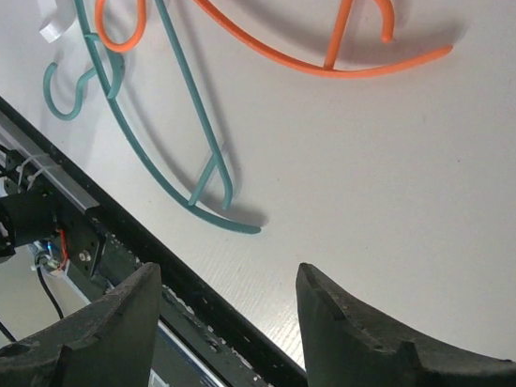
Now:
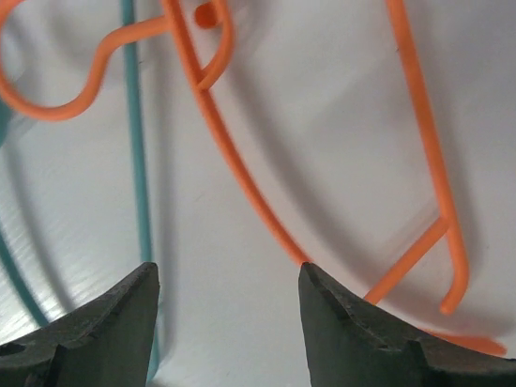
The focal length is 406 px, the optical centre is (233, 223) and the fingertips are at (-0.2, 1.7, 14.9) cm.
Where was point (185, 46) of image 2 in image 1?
out of view
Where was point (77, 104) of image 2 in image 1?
[138, 32]
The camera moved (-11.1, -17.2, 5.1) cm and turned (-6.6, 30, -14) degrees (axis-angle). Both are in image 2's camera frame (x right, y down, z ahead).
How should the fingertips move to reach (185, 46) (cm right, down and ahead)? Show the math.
Match in image 1: out of view, so can't triangulate
Estimated depth ≈ 16.9 cm
Right of the camera = (x - centre x) * depth / focal length = (185 - 233) * 16.9 / 406 = -2.0 cm
Down from the camera = (y - centre y) * depth / focal length = (46 - 223) * 16.9 / 406 = -7.4 cm
Offset = (right, down, depth) - fingertips = (-2.0, -7.4, 16.9) - (-0.2, 1.7, 14.9) = (-1.8, -9.1, 2.0) cm
Would the fingertips close on that exact spot? no
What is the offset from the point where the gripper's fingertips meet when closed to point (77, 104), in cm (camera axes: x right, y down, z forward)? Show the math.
Match in image 1: (138, 32)
Lens distortion: small
With the camera's turn undone = (138, 32) rotated by (6.6, -30, 14) degrees = (-79, -156)
Disparity in y = -156 - 104 = -260 px
Pixels from centre = -156 - 223 = -379 px
Depth = (focal length * move down - pixels from centre * move ahead) / disparity = (406 * (-17.2) - (-379) * 5.1) / (-260) = (-6983.2 - (-1932.9)) / (-260) = -5050.3 / (-260) = 19.4 cm
Right of the camera = (x - centre x) * depth / focal length = (77 - 233) * 19.4 / 406 = -7.5 cm
Down from the camera = (y - centre y) * depth / focal length = (104 - 223) * 19.4 / 406 = -5.7 cm
Offset = (right, down, depth) - fingertips = (-7.5, -5.7, 19.4) - (-0.2, 1.7, 14.9) = (-7.3, -7.4, 4.5) cm
Would the fingertips close on that exact spot? no
